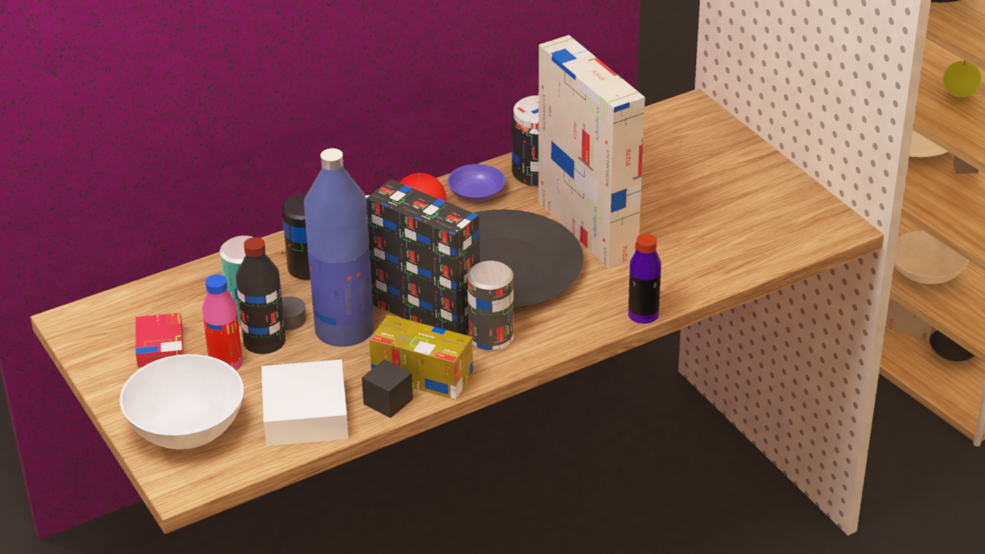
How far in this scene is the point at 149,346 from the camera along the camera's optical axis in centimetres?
289.3

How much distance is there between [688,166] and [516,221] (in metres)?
0.333

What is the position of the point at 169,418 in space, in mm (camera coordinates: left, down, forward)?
(453, 199, 2802)

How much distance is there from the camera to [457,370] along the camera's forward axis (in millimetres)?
2808

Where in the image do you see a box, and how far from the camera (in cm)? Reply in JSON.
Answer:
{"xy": [589, 150], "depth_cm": 299.7}

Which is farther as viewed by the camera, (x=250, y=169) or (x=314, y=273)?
(x=250, y=169)

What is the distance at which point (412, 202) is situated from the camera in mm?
2874

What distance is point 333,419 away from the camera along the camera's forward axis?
2.744 meters

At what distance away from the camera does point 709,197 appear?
3217 mm

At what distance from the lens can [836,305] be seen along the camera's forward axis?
3.317 m

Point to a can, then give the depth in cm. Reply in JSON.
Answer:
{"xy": [490, 305], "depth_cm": 286.0}

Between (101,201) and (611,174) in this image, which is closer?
(611,174)

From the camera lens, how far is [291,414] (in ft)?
8.997

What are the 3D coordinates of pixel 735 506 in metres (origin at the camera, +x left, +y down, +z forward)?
(-0.437, 0.413, 3.587)

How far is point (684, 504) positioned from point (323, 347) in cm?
94.3

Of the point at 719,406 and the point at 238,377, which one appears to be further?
the point at 719,406

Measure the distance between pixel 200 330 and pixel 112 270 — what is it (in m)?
0.404

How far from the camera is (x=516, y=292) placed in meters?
3.021

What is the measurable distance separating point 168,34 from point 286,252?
0.399m
